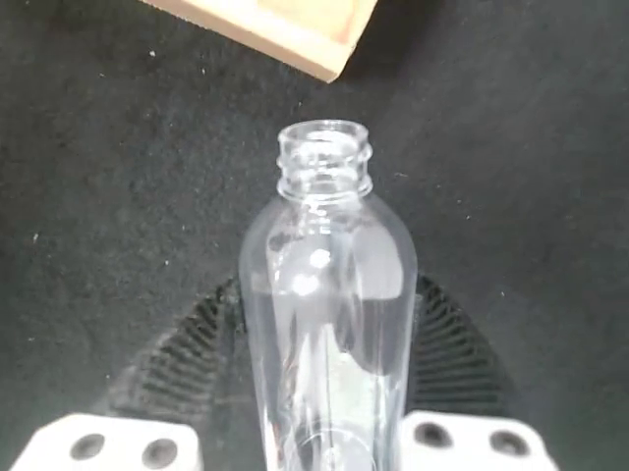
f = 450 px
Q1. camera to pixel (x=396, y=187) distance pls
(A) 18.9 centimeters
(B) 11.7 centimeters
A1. (A)

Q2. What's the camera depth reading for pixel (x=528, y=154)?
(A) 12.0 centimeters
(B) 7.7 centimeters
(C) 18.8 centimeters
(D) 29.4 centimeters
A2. (C)

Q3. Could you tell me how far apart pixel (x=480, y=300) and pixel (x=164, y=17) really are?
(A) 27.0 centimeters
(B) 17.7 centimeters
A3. (B)

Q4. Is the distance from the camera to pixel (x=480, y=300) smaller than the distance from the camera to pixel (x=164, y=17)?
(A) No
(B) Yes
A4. (A)

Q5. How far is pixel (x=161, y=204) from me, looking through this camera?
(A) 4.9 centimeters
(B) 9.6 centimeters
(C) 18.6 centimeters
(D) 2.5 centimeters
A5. (C)

